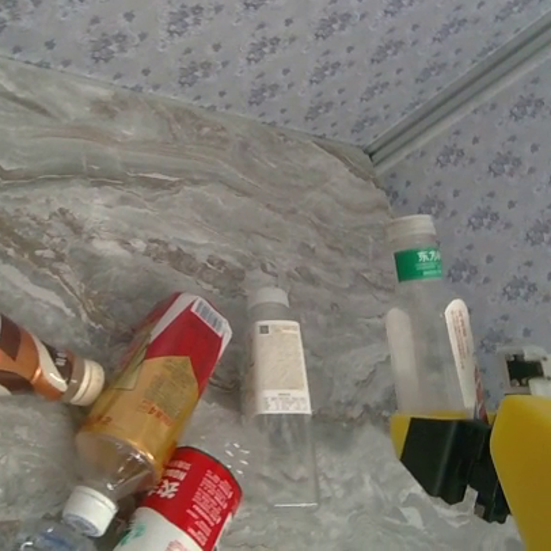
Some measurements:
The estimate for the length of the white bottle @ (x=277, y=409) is 19.4 centimetres.
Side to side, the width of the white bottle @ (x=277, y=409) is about 5.4 centimetres.
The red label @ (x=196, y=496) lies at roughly 35.6 centimetres from the camera.
